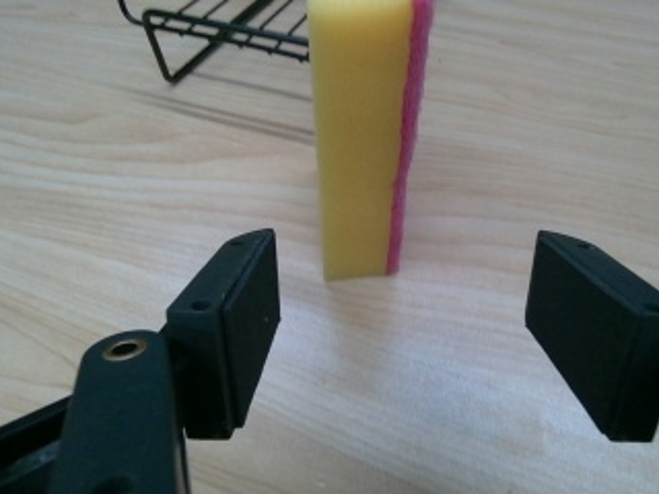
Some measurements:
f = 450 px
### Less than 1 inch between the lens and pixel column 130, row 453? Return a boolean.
false

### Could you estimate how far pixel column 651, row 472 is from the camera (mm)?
134

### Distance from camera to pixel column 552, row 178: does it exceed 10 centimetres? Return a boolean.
true

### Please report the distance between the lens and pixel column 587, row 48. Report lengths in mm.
294

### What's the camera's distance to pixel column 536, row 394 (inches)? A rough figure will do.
6

